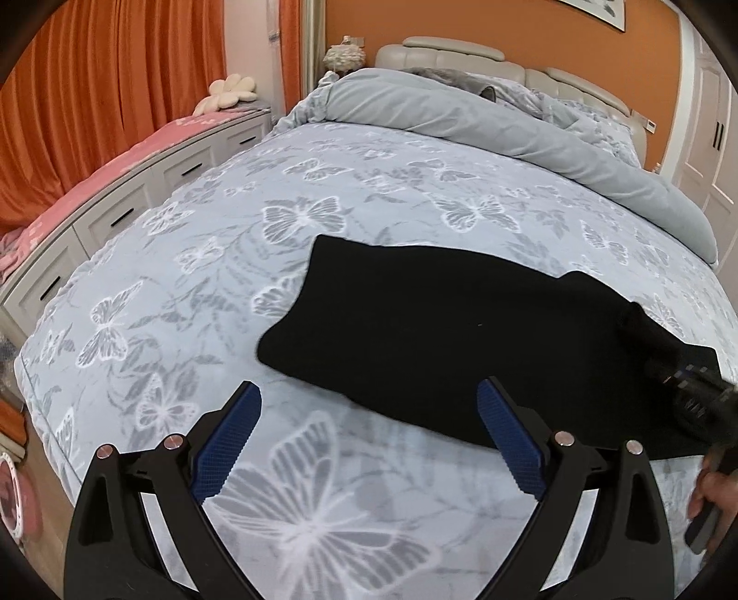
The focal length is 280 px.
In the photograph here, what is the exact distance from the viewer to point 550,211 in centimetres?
46.1

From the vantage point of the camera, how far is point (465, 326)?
246 millimetres

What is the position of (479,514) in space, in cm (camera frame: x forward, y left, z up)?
(14.4, -7.8, -14.8)

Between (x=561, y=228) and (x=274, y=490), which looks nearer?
(x=274, y=490)

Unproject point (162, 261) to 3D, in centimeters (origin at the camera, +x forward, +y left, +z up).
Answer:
(31.6, 28.3, 5.4)

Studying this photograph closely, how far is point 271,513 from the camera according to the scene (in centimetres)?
14.4

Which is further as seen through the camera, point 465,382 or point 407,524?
point 465,382

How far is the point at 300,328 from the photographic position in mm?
231

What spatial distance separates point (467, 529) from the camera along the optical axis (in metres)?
0.137

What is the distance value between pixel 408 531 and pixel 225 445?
0.462ft

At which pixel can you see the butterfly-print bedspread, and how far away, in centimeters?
[277,194], 44.0 centimeters

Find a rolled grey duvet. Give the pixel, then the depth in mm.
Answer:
[508,125], 680 mm

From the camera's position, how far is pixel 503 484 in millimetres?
158

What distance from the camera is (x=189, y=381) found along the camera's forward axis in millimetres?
207

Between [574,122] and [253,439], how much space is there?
1460 millimetres

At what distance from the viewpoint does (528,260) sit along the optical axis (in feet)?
1.117

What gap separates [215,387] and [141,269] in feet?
0.796

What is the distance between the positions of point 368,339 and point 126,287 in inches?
13.10

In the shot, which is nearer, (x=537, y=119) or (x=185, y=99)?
(x=537, y=119)
